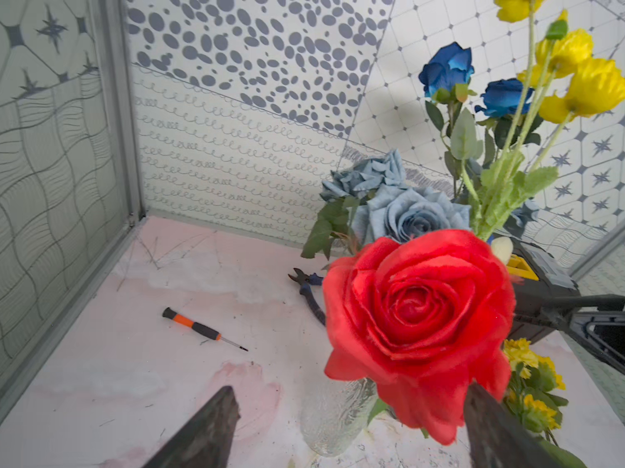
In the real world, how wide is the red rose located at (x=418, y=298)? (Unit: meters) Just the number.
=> 0.068
